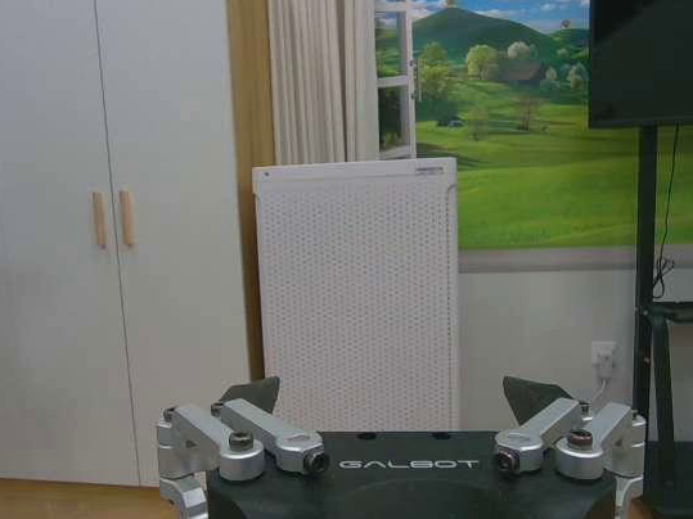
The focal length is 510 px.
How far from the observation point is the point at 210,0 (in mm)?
1428

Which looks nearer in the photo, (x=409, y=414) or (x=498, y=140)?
(x=409, y=414)

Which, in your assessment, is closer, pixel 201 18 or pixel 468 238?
pixel 201 18

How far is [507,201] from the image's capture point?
1788 mm

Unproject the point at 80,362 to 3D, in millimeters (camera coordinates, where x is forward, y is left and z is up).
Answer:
(1622, 841, -328)

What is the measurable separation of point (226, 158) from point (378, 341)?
0.670 m

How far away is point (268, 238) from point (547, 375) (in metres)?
1.138

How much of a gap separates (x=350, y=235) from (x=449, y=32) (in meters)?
0.901

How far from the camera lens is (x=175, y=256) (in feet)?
4.990

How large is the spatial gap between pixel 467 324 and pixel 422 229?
66.2 cm

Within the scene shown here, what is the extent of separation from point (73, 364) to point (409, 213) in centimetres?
116.1

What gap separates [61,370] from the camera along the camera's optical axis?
1.638 meters

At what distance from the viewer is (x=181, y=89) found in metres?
1.468

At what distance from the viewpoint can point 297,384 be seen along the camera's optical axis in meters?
1.455

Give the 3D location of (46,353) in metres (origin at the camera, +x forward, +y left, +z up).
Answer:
(1.641, 0.955, -0.303)

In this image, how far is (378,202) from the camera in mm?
1353

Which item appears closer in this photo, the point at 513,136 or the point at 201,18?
the point at 201,18

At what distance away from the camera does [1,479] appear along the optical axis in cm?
179.3

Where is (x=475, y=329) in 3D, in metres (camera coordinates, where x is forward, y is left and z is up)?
(1.858, -0.476, -0.260)

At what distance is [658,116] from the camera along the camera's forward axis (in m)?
1.430

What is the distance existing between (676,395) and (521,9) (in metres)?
1.450
